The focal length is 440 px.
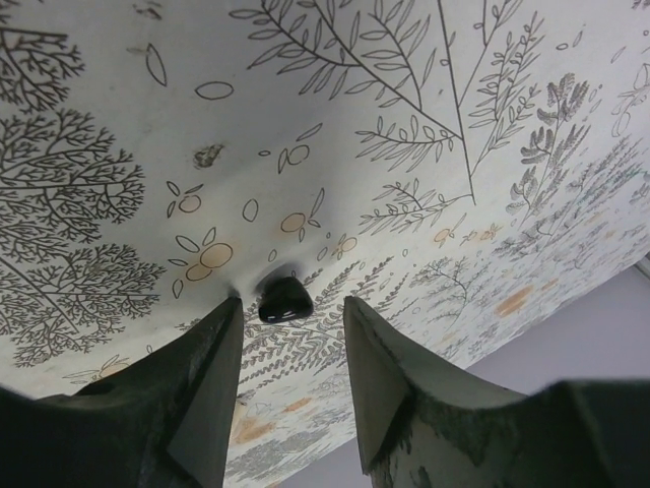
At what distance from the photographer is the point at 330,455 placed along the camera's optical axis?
24.42 inches

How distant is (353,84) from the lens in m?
0.10

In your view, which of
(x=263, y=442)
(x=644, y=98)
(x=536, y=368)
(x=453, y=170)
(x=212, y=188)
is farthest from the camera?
(x=536, y=368)

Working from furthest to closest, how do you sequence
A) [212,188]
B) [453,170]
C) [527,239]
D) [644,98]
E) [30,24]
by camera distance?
1. [527,239]
2. [644,98]
3. [453,170]
4. [212,188]
5. [30,24]

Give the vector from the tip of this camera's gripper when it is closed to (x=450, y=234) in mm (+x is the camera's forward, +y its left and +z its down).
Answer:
(49, -66, -24)

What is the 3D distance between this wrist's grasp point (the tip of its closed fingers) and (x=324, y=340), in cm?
7.8

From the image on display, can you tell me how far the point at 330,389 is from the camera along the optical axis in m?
0.31

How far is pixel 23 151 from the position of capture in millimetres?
71

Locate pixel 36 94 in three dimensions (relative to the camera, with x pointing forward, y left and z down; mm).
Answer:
(65, 45, -23)

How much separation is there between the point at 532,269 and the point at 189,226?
0.973 ft

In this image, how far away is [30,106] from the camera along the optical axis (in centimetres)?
6.6

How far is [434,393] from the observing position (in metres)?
0.07

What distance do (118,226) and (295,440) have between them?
0.36m

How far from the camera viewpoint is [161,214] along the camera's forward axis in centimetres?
9.9

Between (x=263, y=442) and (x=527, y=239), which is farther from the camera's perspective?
(x=263, y=442)

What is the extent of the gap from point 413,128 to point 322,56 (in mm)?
44

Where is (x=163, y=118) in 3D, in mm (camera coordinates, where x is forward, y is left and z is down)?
(80, 30, -23)

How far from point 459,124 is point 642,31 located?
0.07 meters

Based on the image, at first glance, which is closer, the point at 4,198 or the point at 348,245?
the point at 4,198

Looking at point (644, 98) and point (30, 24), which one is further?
point (644, 98)

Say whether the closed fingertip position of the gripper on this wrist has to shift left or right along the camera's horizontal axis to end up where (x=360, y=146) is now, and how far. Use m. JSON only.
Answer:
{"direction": "right", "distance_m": 0.020}

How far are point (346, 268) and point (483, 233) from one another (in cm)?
8.4

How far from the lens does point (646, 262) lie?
24.27 inches

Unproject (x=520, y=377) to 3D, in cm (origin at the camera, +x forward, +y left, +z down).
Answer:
(61.6, -26.7, 18.3)

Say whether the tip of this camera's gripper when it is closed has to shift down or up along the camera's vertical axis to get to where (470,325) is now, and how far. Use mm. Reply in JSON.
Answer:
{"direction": "down", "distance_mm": 51}

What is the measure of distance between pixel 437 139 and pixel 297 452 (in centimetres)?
42.4

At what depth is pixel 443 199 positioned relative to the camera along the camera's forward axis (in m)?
0.17
